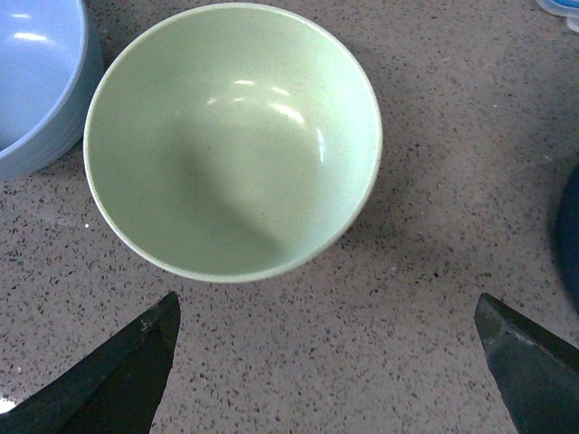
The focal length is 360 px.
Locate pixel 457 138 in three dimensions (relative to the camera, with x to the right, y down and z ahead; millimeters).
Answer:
(102, -50, 219)

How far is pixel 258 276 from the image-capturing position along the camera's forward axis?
14.7cm

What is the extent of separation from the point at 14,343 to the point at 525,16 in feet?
1.209

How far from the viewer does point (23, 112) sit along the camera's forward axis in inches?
8.74

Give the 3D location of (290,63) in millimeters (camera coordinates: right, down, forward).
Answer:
(1, -85, 194)

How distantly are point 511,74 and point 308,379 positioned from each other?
22.4 cm

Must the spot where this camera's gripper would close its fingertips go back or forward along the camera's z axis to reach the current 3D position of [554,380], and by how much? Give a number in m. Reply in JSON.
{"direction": "back", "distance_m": 0.027}

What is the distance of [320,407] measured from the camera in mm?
190

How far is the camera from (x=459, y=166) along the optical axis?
215mm

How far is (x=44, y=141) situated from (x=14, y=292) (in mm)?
93

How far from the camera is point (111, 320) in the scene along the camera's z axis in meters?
0.198

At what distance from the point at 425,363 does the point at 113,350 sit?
6.70 inches

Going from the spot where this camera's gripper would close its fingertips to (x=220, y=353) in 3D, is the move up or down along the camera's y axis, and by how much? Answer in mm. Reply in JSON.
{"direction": "down", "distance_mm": 50}

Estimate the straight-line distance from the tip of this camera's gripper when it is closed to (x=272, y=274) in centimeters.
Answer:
4.9

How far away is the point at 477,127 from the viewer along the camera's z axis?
22.0cm

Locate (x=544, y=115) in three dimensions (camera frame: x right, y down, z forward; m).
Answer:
(0.158, -0.066, 0.221)

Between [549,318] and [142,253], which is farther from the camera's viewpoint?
[549,318]

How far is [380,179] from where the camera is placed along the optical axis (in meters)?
0.213

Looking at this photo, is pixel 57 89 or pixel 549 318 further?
pixel 57 89

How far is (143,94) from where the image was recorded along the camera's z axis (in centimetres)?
18.2

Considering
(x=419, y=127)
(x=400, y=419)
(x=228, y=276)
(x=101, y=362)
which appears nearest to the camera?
(x=101, y=362)

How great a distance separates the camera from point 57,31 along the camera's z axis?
0.219 m

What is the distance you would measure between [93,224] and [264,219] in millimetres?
100

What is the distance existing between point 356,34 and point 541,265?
0.590ft

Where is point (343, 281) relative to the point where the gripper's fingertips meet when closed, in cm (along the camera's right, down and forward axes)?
(2.2, 1.1, 10.2)

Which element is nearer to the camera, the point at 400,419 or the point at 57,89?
the point at 400,419

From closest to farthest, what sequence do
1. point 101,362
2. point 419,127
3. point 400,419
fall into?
point 101,362
point 400,419
point 419,127
